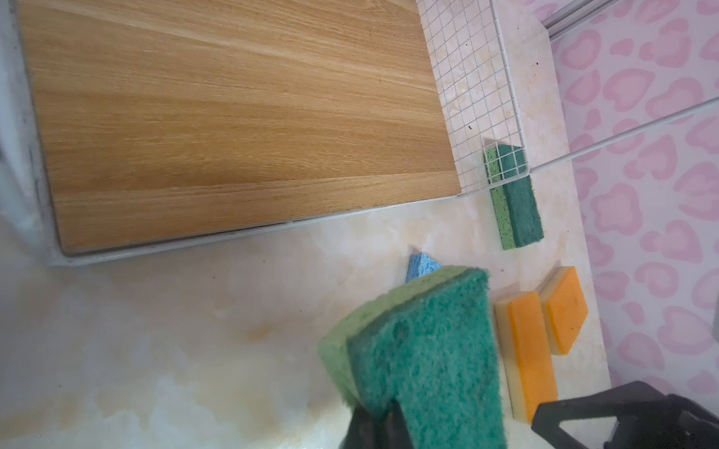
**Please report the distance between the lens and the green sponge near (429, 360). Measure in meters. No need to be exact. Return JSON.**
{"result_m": 0.10}

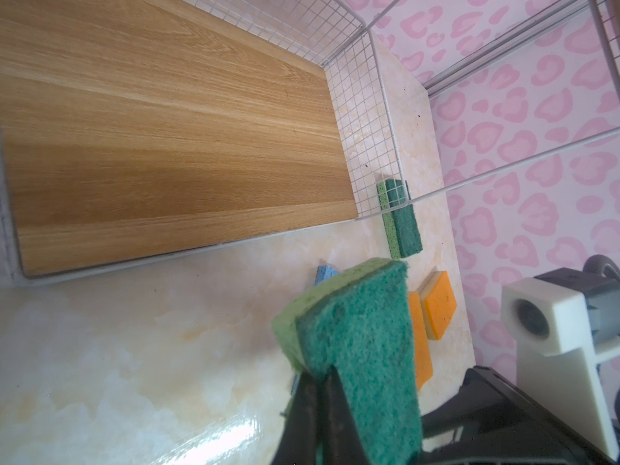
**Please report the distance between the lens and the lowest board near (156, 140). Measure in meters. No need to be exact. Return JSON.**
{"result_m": 0.18}

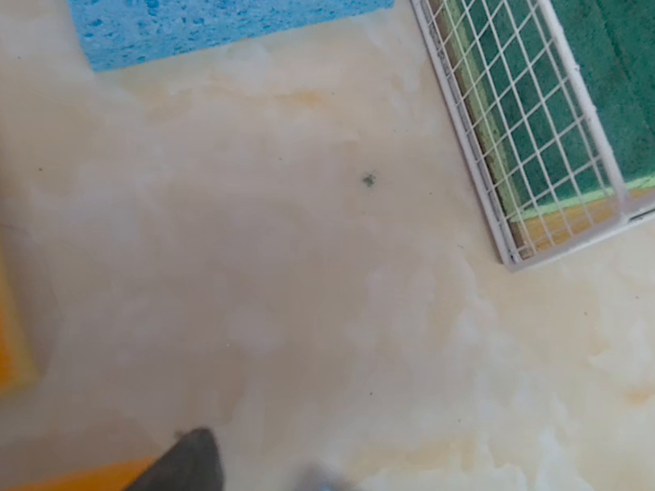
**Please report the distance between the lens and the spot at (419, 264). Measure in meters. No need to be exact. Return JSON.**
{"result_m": 0.22}

